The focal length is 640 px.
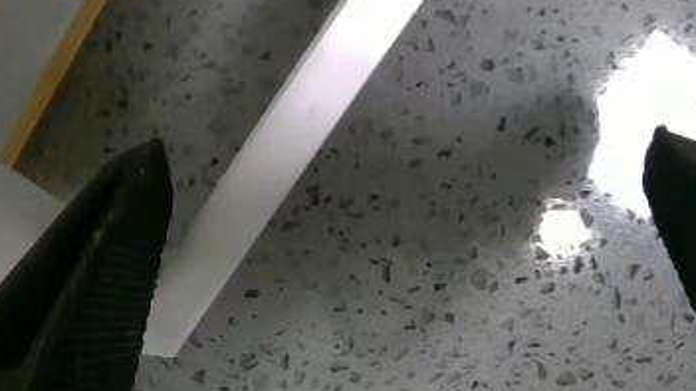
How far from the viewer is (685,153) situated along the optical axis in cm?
10.4

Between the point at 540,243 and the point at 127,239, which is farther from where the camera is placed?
the point at 540,243

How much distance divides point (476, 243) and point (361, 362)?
4.4 centimetres

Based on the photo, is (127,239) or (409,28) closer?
(127,239)

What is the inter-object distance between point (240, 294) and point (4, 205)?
61 mm

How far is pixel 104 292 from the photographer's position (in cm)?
8.8

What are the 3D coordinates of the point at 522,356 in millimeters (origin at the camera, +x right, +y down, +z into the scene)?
(45, 41, 164)

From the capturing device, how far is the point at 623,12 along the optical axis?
14.1 centimetres

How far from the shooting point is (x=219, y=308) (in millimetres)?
166

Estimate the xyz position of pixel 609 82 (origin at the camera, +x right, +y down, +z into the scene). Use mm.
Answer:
(60, -26, 145)

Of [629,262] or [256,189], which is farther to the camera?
[629,262]

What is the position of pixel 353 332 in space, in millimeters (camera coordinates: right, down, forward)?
(2, 35, 166)

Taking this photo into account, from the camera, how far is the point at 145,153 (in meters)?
0.11

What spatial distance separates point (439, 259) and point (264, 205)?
0.06 m

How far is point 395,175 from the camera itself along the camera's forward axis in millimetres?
154

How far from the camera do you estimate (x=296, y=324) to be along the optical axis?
166 mm

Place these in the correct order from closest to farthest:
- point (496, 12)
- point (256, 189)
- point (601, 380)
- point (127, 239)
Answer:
point (127, 239), point (256, 189), point (496, 12), point (601, 380)

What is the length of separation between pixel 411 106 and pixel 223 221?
0.05 m

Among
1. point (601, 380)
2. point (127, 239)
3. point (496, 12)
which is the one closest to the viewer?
point (127, 239)

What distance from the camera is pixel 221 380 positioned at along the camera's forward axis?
172mm

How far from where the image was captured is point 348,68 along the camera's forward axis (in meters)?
0.11

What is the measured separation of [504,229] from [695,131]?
49 millimetres
